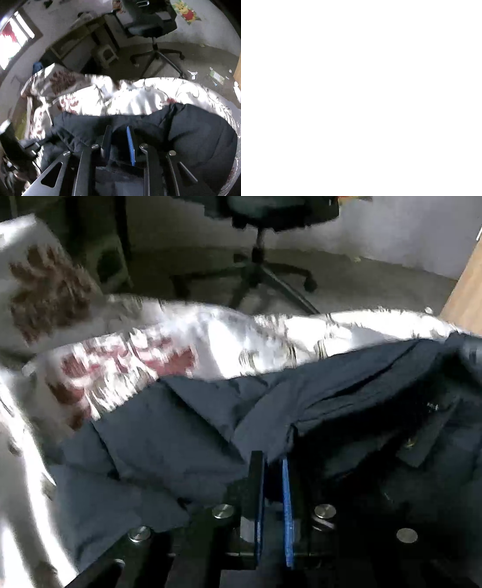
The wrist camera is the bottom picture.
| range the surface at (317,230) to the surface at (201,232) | 29.4 in. |
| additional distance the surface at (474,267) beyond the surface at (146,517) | 28.8 in. |
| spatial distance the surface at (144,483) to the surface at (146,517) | 1.0 in. |
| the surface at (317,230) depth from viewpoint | 58.1 in. |
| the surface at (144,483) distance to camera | 6.6 in. |
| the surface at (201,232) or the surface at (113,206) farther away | The surface at (201,232). |
